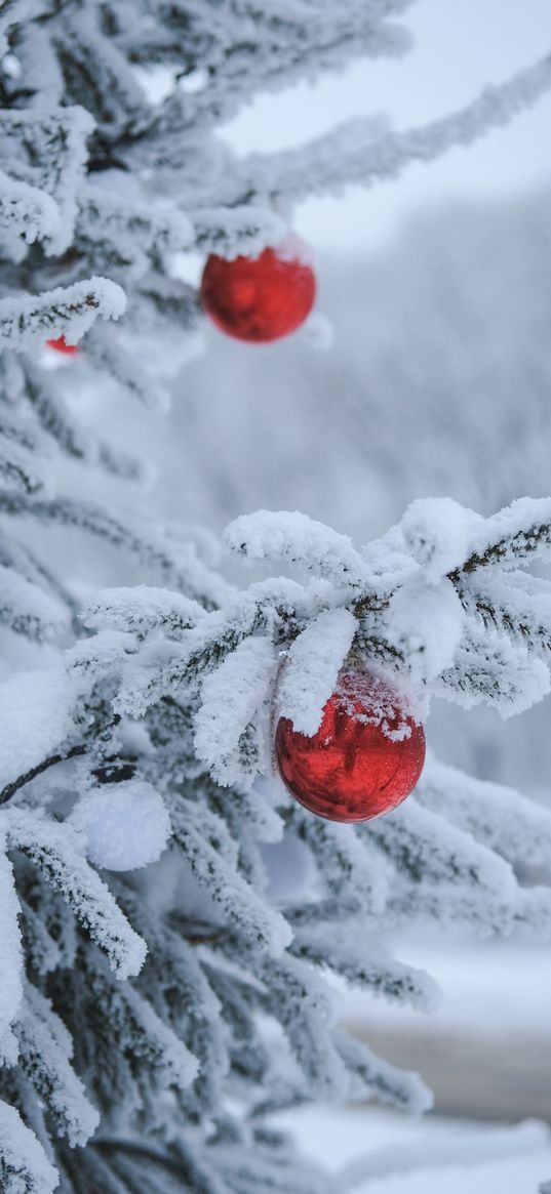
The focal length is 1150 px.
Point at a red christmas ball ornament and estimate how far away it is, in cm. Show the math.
Pixel: (354, 752)
Opposite edges: (302, 804), (401, 703)
Apparent span = √((401 − 302)² + (804 − 703)²) = 141 px
Physical span ≈ 7.2 cm
Distance from the camera = focal length × physical span ÷ apparent span = 1150 × 7.2 ÷ 141 = 58.7 cm
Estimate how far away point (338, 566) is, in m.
0.56
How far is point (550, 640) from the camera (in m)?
0.52
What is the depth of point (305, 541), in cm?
54.2
